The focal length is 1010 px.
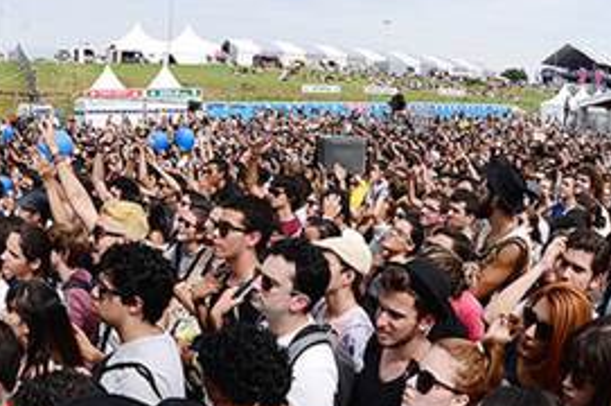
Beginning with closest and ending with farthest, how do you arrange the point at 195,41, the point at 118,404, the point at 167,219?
the point at 118,404, the point at 167,219, the point at 195,41

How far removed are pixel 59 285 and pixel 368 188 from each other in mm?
6838

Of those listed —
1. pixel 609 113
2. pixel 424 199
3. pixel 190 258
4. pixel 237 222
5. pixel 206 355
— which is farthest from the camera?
pixel 609 113

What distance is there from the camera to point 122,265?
3694mm

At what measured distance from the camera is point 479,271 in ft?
19.2

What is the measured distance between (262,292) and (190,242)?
8.88 ft

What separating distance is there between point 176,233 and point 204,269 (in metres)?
1.47

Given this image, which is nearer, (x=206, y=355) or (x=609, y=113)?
(x=206, y=355)

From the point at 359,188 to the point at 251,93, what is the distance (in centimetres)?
5585

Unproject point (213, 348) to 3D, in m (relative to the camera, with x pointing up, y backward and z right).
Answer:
(-0.44, -3.06, -0.28)

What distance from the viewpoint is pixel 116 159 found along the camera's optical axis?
601 inches

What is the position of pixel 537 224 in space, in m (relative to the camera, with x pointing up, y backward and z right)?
(-0.17, -8.37, 1.89)

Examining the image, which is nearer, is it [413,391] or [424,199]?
[413,391]

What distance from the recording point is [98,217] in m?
6.39

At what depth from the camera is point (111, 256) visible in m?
3.73

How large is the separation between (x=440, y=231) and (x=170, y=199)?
354cm

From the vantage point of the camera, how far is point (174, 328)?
5213mm

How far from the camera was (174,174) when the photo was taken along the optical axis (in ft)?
42.1

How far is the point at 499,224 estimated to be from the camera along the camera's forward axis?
22.3 ft

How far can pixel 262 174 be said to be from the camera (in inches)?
517

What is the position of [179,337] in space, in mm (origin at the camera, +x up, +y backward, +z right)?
(-674, -5066, -636)

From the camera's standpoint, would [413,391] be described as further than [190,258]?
No

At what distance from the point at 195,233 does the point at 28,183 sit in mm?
7128
